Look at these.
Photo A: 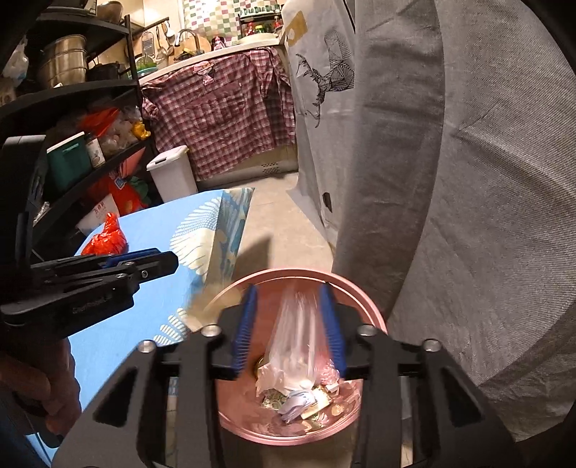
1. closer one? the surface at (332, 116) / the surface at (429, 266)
the surface at (429, 266)
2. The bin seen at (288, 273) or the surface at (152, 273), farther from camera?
the bin seen at (288, 273)
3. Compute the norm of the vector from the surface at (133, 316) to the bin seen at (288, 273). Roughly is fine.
0.25 m
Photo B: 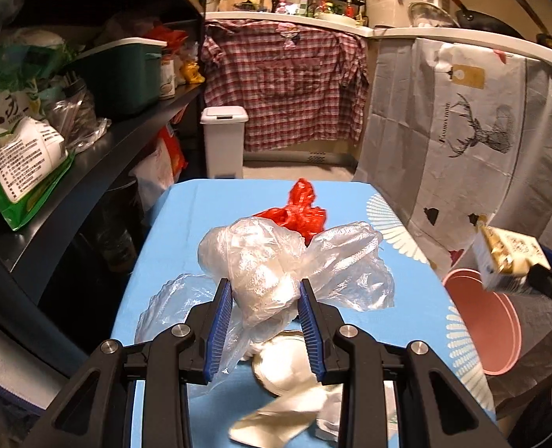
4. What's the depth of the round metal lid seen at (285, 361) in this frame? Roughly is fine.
0.22 m
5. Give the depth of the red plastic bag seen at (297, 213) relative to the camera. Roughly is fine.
0.33 m
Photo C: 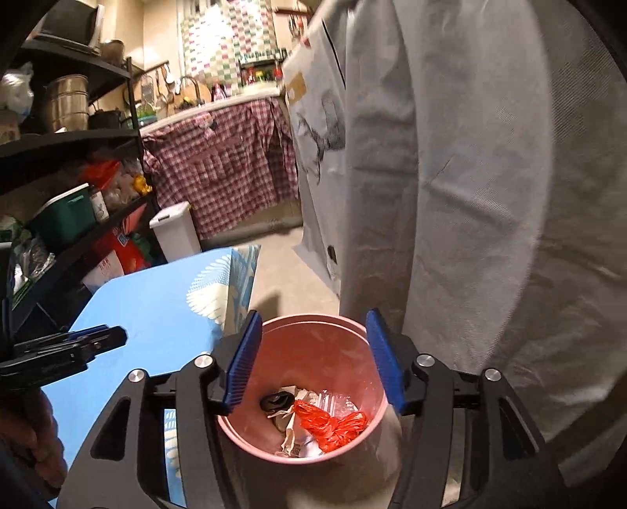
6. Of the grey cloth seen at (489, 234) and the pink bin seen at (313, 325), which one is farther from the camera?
the pink bin
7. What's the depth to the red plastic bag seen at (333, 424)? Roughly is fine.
0.36 m
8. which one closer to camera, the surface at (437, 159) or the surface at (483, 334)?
the surface at (483, 334)
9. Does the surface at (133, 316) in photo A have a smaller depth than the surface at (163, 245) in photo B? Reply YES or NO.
YES
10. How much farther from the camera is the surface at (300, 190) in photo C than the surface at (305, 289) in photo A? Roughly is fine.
0.78 m
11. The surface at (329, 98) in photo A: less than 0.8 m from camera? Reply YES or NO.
YES
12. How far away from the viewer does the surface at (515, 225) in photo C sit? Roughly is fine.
0.12 m
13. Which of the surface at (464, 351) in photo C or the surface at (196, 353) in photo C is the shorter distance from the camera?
the surface at (464, 351) in photo C
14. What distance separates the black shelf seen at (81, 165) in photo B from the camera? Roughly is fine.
0.21 m
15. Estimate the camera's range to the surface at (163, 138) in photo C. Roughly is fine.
0.97 m
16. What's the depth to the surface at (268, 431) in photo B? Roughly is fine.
0.15 m
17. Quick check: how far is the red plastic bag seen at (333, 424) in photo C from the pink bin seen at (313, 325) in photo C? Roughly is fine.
0.20 m
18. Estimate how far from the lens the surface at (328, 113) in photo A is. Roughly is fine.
0.39 m
